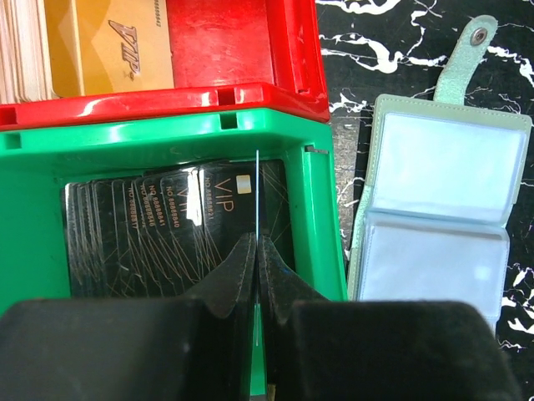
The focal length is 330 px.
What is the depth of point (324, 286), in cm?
17.4
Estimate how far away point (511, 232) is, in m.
0.225
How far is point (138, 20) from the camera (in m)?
0.195
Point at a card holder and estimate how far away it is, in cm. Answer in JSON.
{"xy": [430, 240], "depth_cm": 20.9}
